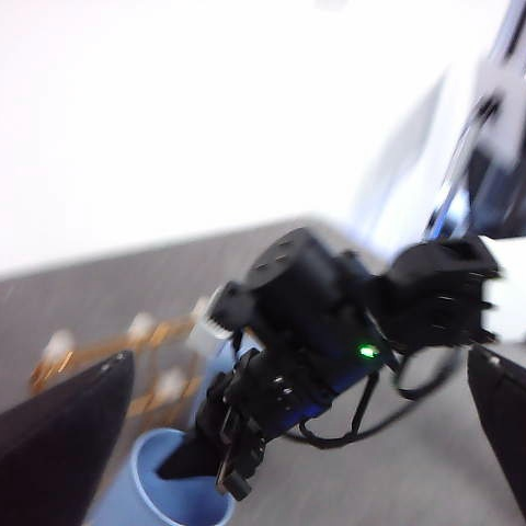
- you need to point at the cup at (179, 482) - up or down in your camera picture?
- Down
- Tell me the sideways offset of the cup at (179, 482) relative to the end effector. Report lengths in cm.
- Left: 10.0 cm
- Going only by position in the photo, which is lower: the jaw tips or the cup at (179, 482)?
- The cup at (179, 482)
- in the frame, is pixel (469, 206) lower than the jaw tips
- No
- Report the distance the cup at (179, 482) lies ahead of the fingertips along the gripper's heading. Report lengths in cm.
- ~20.5 cm
